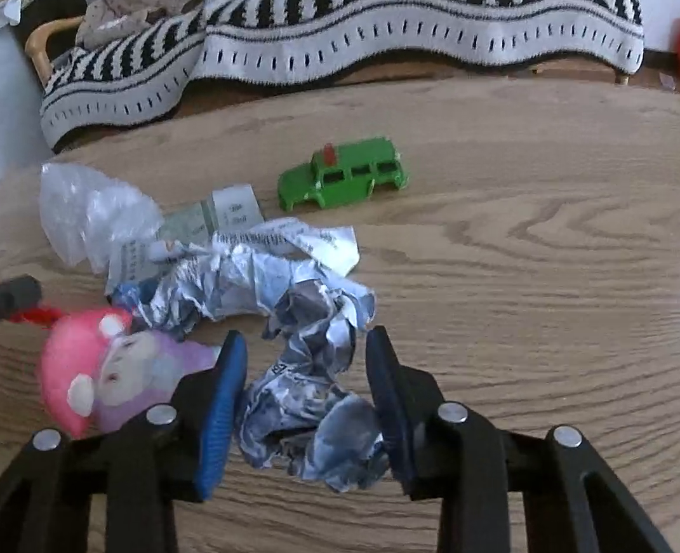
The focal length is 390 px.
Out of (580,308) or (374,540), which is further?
(580,308)

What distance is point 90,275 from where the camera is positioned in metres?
0.233

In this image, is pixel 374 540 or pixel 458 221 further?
pixel 458 221

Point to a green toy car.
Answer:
(343, 174)

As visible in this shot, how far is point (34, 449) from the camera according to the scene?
0.058 metres

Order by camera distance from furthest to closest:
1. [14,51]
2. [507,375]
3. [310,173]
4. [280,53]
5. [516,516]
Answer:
1. [14,51]
2. [280,53]
3. [310,173]
4. [507,375]
5. [516,516]

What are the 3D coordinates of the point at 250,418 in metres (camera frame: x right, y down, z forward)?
(-0.025, 0.041, 0.106)

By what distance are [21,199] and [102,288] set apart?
283 mm

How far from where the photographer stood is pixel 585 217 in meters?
0.195

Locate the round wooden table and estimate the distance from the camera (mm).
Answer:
(559, 288), 170 mm

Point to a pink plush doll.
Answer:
(115, 371)

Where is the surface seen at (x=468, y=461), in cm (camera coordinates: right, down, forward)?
(2.5, 3.6, 6.7)

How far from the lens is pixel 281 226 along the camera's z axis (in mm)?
192

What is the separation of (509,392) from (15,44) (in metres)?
1.928

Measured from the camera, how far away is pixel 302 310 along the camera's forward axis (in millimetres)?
131

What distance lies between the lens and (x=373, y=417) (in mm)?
104

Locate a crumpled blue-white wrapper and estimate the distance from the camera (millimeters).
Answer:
(312, 415), 104 millimeters

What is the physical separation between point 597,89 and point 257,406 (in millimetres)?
401

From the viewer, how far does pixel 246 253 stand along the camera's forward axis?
171 millimetres

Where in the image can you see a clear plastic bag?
(83, 212)

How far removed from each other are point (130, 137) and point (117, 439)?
418 millimetres

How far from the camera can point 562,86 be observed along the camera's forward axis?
30.3cm
